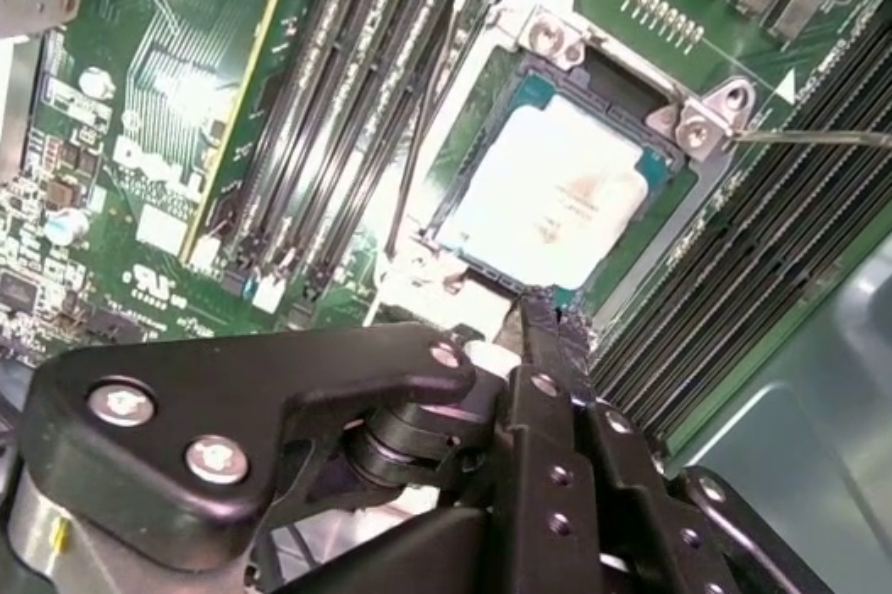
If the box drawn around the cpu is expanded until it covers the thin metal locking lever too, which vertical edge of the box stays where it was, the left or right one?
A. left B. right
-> A. left
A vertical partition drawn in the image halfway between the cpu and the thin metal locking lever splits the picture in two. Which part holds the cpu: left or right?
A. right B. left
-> B. left
